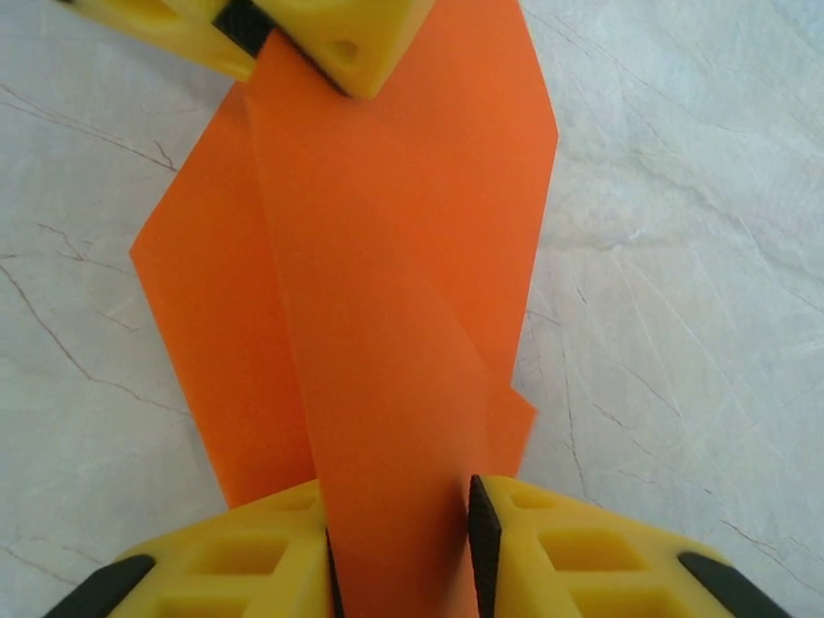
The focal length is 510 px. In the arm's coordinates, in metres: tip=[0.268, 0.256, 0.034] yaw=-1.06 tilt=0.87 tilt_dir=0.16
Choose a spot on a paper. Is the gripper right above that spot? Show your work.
Paper: pixel (386, 258)
Going straight down, the gripper lands at: (414, 501)
Offset right in the picture ≈ -0.012 m
Offset up in the picture ≈ 0.039 m
Picture right, in the arm's axes = (cos(yaw), sin(yaw)) = (cos(-1.06), sin(-1.06)) = (0.489, -0.872)
Picture up, in the arm's axes = (-sin(yaw), cos(yaw)) = (0.872, 0.489)
Move = offset right * picture right + offset up * picture up = -0.012 * (0.489, -0.872) + 0.039 * (0.872, 0.489) = (0.028, 0.030) m
New position = tip + move = (0.268, 0.256) + (0.028, 0.030) = (0.296, 0.286) m
Length of the move = sqrt(0.028^2 + 0.030^2) = 0.041 m
Lined up (within 0.02 m)? 0.041 >= 0.02, so no
